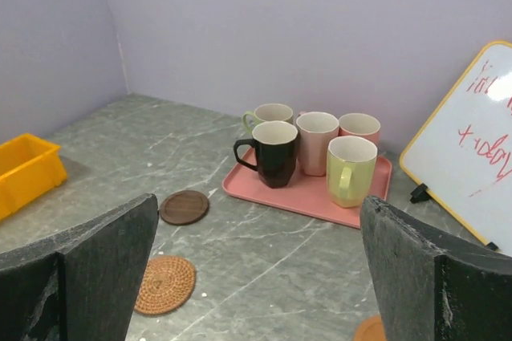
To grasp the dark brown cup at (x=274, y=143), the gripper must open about 0.103 m.
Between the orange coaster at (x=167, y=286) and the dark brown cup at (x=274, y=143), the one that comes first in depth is the orange coaster.
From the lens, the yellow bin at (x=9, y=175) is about 0.611 m away.
